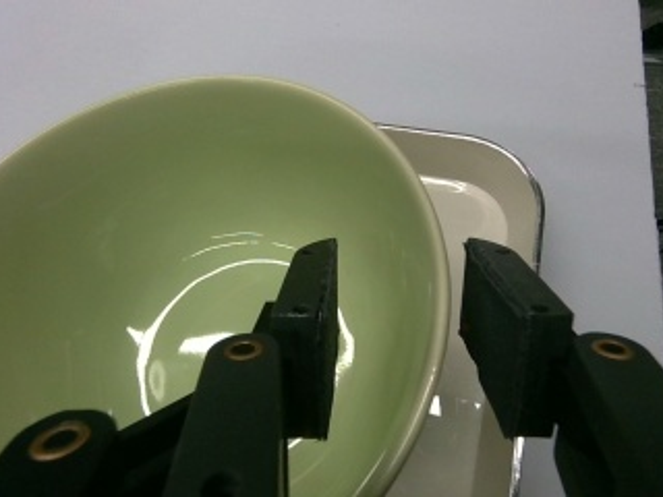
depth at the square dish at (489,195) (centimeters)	16.5
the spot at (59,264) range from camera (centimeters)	13.1
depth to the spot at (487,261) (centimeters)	8.5
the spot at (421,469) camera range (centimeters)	12.6
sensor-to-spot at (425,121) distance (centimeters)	19.0
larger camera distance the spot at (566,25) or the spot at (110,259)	spot at (566,25)
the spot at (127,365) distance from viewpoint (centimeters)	13.3
